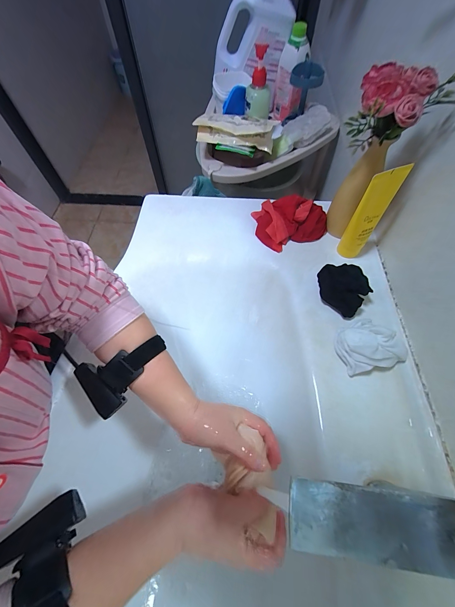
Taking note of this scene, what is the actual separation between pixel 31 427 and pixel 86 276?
0.172m

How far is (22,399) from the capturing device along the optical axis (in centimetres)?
23.3

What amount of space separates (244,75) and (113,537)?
906 millimetres

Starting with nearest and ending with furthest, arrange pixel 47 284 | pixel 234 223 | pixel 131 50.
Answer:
pixel 47 284 < pixel 234 223 < pixel 131 50

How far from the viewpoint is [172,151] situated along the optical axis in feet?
4.629

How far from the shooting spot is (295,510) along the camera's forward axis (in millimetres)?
171

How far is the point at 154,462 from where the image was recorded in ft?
1.325

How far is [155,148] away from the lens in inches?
57.58

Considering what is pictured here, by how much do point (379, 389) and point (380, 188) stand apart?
267 millimetres

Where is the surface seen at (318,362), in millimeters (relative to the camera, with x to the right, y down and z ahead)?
(134, 86, 375)

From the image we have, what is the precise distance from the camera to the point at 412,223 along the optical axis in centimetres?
37.2

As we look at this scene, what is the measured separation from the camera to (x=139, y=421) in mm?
416

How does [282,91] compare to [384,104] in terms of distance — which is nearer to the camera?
[384,104]

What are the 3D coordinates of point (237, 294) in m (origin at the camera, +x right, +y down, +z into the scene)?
(0.019, -0.017, 0.462)

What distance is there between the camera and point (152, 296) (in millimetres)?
456

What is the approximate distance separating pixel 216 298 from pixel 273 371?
0.161m

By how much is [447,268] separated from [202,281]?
1.147ft

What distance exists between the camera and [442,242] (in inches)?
12.54

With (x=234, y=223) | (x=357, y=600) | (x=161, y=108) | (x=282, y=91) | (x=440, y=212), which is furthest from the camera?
(x=161, y=108)

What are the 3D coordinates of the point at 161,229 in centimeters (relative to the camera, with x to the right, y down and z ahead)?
(-12.4, -14.0, 48.3)

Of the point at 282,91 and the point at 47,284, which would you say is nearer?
the point at 47,284

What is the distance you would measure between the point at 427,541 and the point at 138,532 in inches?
8.87

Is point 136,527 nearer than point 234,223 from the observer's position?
Yes
